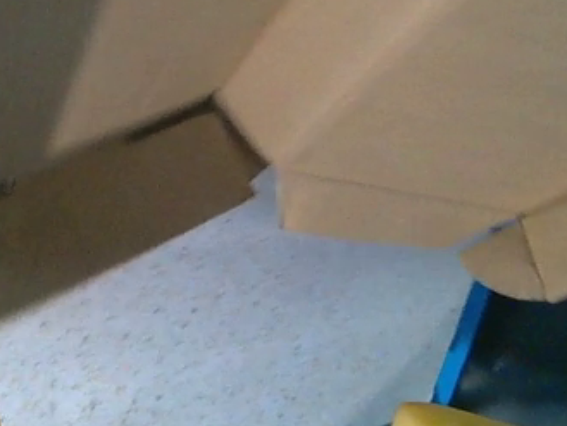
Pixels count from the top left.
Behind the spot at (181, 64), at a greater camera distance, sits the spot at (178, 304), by eleven centimetres.
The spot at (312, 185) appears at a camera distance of thirty-five centimetres.
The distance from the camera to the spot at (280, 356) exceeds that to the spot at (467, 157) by fourteen centimetres.
